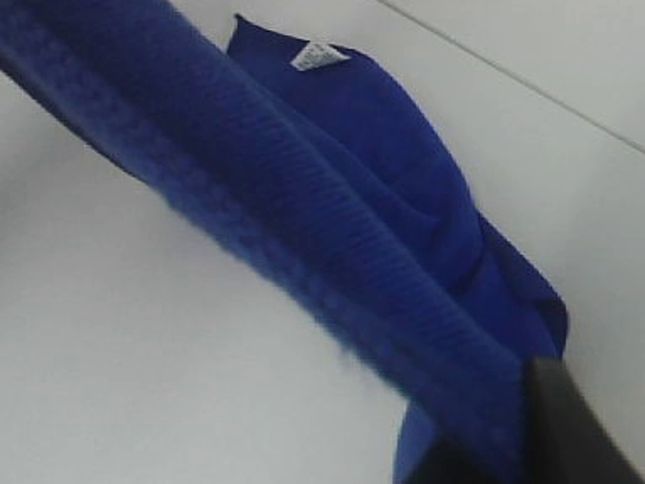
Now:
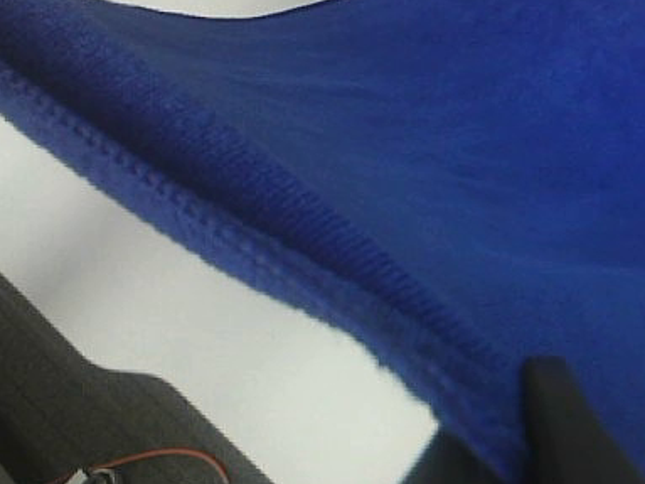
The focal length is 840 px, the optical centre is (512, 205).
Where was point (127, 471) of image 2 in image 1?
out of view
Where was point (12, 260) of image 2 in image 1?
out of view
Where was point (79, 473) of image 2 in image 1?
out of view
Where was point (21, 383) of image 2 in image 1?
out of view
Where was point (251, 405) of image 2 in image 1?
out of view
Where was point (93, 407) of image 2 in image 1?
out of view
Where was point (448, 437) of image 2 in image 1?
on the gripper
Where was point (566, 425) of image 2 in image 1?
on the gripper
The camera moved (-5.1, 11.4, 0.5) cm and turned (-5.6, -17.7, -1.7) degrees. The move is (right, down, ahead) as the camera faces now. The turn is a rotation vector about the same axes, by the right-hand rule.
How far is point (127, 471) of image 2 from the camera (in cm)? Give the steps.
Same point in image 1: out of view, so can't triangulate
Estimated depth ≈ 129.2 cm
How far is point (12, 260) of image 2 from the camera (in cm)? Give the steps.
Same point in image 1: out of view, so can't triangulate
Estimated depth ≈ 55.9 cm
